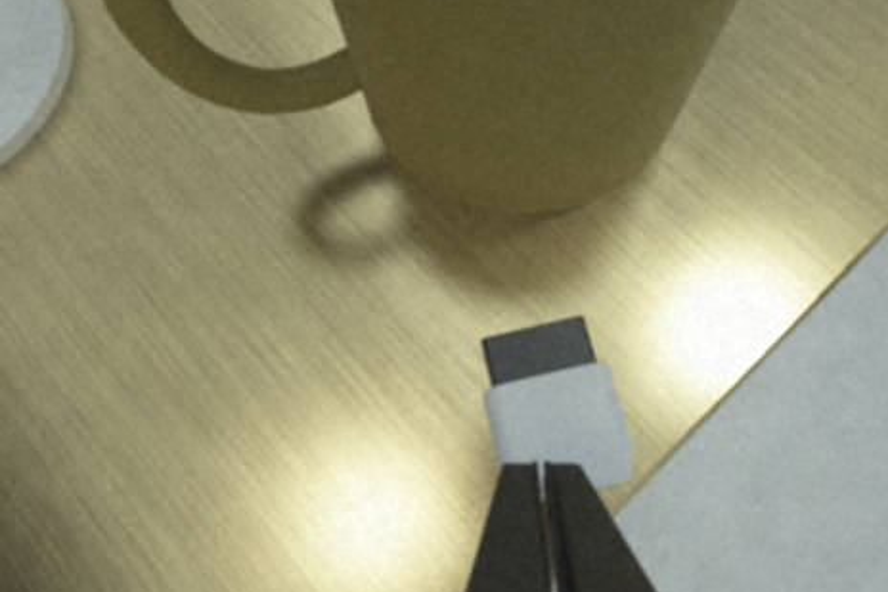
What's the along-axis gap between the gripper tips and the plug?
A. 52 millimetres
B. 110 millimetres
C. 25 millimetres
D. 12 millimetres
C. 25 millimetres
What's the along-axis gap between the gripper tips and the mug? Roughly is fine.
19 millimetres
What's the along-axis gap between the gripper tips and pixel (222, 43)?
A. 98 millimetres
B. 199 millimetres
A. 98 millimetres
What's the along-axis gap between the gripper tips and pixel (96, 192)?
A. 21 millimetres
B. 46 millimetres
C. 32 millimetres
D. 68 millimetres
D. 68 millimetres
What's the along-axis gap between the gripper tips and pixel (330, 297)?
A. 24 millimetres
B. 49 millimetres
B. 49 millimetres
